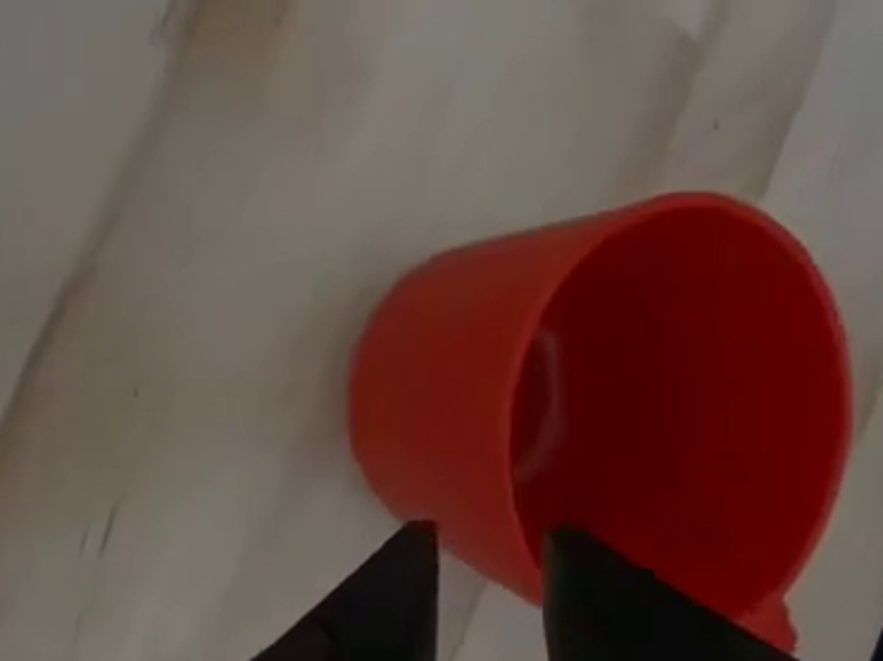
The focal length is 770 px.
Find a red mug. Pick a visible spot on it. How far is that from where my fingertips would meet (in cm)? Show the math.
Where the fingertips would meet: pixel (503, 568), depth ≈ 11.0 cm
Red mug: pixel (603, 355), depth ≈ 21.8 cm
Forward = object depth - fingertip depth = 21.8 - 11.0 = 10.8 cm
Right of the fingertips ≈ 3.8 cm
Down from the fingertips ≈ -4.1 cm
Total distance = sqrt(forward^2 + right^2 + down^2) = sqrt(10.8^2 + 3.8^2 + (-4.1)^2) = 12.2 cm
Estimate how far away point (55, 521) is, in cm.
18.2
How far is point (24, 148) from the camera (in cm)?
17.0
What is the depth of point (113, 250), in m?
0.180
